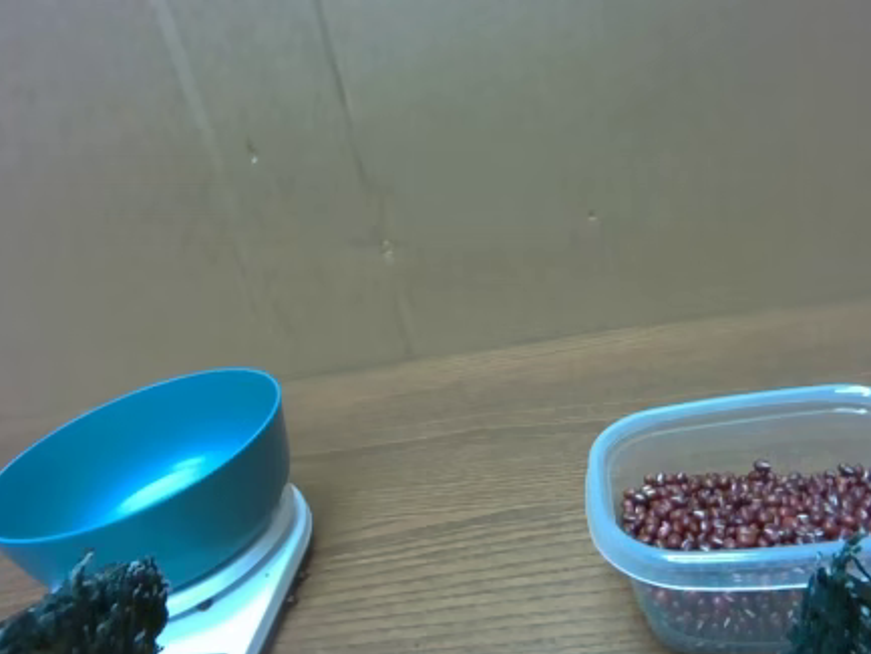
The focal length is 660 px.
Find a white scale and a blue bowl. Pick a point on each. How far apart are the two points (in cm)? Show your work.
White scale: pixel (224, 612), depth ≈ 34.8 cm
Blue bowl: pixel (153, 479), depth ≈ 44.1 cm
Gap across the image ≈ 10.1 cm
Depth gap = 44.1 − 34.8 = 9.3 cm
Distance = √(gap across the image² + depth gap²) = √(10.1² + 9.3²) = 13.7 cm
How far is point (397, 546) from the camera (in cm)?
40.4
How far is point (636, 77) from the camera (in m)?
0.523
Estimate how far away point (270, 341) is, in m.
0.668
